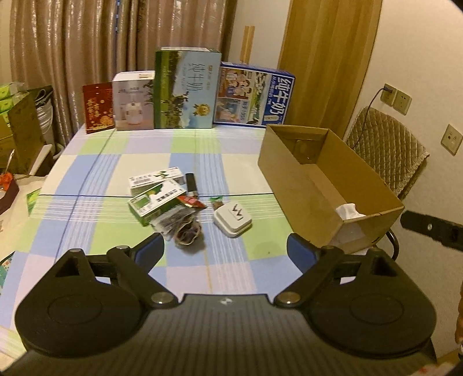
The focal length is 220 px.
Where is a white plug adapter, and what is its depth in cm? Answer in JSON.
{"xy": [233, 218], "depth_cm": 40.9}
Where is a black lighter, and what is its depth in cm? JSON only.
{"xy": [191, 182], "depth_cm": 51.0}
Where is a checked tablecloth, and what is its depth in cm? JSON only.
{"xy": [95, 179], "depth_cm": 47.5}
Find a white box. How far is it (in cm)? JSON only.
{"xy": [133, 101], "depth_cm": 61.0}
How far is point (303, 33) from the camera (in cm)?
66.7
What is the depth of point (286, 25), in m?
0.64
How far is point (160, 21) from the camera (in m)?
1.13
